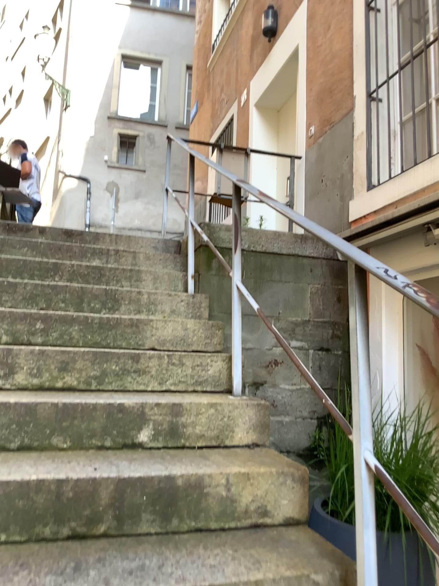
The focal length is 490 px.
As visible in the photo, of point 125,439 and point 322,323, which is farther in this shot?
point 322,323

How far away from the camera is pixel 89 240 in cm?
337

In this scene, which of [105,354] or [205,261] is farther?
[205,261]

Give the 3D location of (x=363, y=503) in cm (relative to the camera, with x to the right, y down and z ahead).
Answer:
(31, 46, 106)

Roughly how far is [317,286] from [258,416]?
1.65m

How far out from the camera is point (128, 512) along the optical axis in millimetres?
1367

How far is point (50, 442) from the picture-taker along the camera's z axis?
1624 millimetres

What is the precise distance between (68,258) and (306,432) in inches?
74.2

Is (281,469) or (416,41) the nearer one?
(281,469)

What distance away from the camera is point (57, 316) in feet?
7.58

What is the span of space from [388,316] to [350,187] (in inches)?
44.1

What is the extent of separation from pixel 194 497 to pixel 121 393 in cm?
52

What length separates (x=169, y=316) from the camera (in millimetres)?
2607

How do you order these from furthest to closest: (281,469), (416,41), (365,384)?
(416,41) > (281,469) > (365,384)

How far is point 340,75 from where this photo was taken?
12.3 ft

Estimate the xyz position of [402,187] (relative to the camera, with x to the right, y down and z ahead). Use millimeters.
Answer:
(1033, -588, 2756)

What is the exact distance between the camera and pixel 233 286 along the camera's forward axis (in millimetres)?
1974

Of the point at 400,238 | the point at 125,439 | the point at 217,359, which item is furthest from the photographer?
the point at 400,238

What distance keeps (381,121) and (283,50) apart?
2061 millimetres

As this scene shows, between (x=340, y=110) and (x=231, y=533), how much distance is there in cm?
325

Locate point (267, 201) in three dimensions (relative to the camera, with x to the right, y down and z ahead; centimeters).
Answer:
(16, -31, 170)

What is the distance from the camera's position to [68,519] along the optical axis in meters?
1.32

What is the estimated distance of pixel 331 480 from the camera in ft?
6.75
